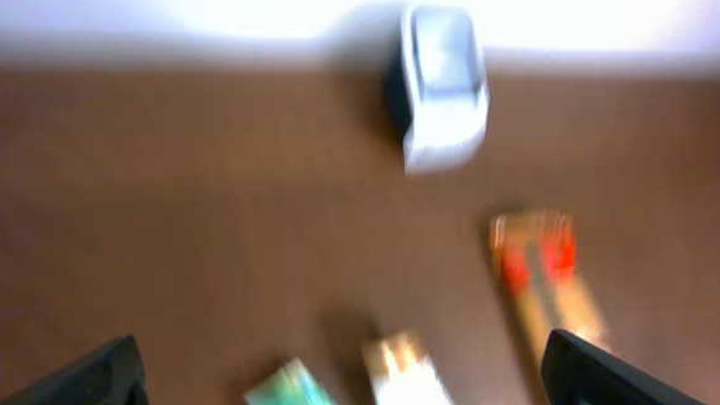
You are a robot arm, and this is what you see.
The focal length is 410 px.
depth of the spot at pixel (431, 188)
[inches]
Answer: 17.4 inches
depth of the spot at pixel (19, 370)
[inches]
Answer: 10.8 inches
depth of the spot at pixel (342, 121)
[inches]
Answer: 17.3 inches
